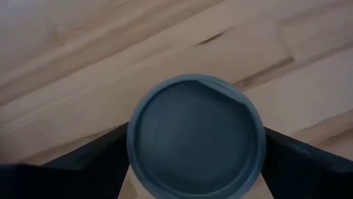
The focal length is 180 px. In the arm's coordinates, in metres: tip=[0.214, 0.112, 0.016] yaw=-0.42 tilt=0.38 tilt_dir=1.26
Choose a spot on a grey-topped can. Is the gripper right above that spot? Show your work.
Grey-topped can: pixel (196, 135)
Where the gripper would land: (194, 132)
Gap right in the image ≈ 0.000 m
Gap up in the image ≈ 0.001 m
Image right, in the arm's axes = (cos(yaw), sin(yaw)) = (cos(-0.42), sin(-0.42)) = (0.913, -0.408)
Image up, in the arm's axes = (-sin(yaw), cos(yaw)) = (0.408, 0.913)
Move = gap right * image right + gap up * image up = 0.000 * (0.913, -0.408) + 0.001 * (0.408, 0.913) = (0.000, 0.001) m
Goal = tip + move = (0.214, 0.112) + (0.000, 0.001) = (0.214, 0.113) m
Length of the move = sqrt(0.000^2 + 0.001^2) = 0.001 m
Lined up (within 0.02 m)? 0.001 < 0.02, so yes
